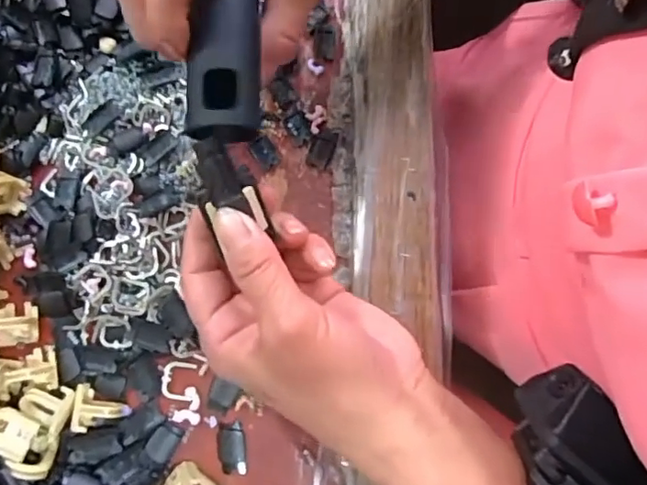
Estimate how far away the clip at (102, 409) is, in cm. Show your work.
Endpoints: (72, 411), (131, 411)
Actual size ≈ 3.0 cm
Size in pixels = 131 - 72 = 59 px
Focal length ≈ 550 px
Distance = focal length · actual size / size in pixels = 550 · 3.0 / 59 = 28.0 cm
